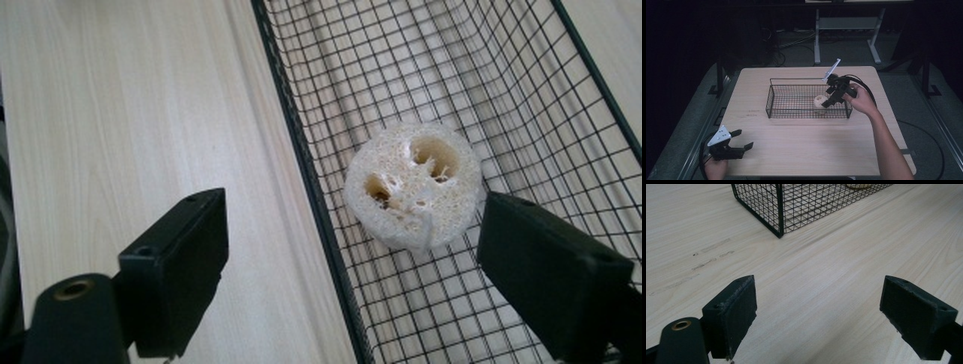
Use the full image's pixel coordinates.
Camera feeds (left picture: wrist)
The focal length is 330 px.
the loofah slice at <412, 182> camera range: 15.1 cm
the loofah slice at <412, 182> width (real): 6.1 cm
